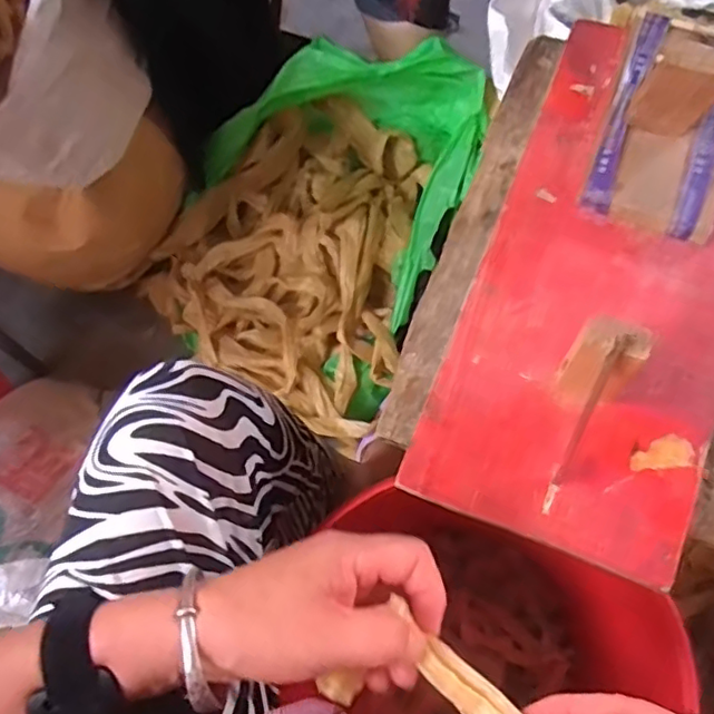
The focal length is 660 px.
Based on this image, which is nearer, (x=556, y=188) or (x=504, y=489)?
(x=504, y=489)

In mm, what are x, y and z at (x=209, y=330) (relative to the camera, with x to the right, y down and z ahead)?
(-181, -31, 831)

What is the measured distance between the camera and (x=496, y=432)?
1.302ft

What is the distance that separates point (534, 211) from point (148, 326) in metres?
0.653

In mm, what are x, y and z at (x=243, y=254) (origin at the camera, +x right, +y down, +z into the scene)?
(-143, -128, 857)

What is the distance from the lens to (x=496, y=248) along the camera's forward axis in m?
0.438

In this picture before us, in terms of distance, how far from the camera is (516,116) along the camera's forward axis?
488 millimetres

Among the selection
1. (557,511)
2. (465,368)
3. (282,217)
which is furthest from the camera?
(282,217)

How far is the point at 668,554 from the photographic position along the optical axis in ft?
1.184

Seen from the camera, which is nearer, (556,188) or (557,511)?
(557,511)

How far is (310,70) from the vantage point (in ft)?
2.605

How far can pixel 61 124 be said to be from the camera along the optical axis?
623 millimetres

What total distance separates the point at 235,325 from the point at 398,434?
0.479 metres

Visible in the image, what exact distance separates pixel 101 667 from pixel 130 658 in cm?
1.2

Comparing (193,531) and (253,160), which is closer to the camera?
(193,531)

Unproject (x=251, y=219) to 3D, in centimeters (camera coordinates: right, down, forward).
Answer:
(-14.1, -18.2, 91.0)

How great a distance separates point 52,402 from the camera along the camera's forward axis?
0.780 metres

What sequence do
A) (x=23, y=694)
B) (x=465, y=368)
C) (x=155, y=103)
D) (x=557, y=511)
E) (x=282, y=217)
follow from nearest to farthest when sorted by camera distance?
1. (x=23, y=694)
2. (x=557, y=511)
3. (x=465, y=368)
4. (x=155, y=103)
5. (x=282, y=217)

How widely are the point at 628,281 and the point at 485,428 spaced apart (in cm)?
13.6

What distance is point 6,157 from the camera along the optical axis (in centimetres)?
58.9

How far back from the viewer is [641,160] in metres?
0.434

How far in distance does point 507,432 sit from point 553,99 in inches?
9.70

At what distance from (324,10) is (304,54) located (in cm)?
37.7
